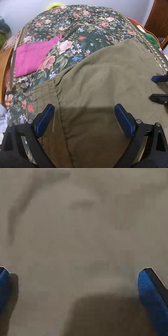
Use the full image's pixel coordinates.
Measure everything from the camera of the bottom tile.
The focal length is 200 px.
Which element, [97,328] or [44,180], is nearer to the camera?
[97,328]

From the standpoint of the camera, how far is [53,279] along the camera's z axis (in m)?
0.116

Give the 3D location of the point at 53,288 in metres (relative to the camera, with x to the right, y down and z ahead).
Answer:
(-0.018, 0.022, 0.114)

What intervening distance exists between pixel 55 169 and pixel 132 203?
64mm

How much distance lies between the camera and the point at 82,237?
4.95 inches

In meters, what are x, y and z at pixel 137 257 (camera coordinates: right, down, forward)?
(0.033, 0.004, 0.119)

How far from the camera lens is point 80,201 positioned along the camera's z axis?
0.441 ft

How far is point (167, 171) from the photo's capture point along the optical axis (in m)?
0.136

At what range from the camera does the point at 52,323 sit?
10.5cm

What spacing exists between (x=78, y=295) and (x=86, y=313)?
1.1 centimetres

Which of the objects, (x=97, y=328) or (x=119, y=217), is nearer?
(x=97, y=328)

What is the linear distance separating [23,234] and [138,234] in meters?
0.076

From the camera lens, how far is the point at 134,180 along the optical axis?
135 mm

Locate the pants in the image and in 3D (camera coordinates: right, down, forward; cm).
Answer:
(111,202), at (1.9, -3.4, 13.2)

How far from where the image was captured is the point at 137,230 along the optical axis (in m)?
0.125

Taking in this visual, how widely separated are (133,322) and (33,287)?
0.201 ft

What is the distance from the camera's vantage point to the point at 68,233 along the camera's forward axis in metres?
0.127
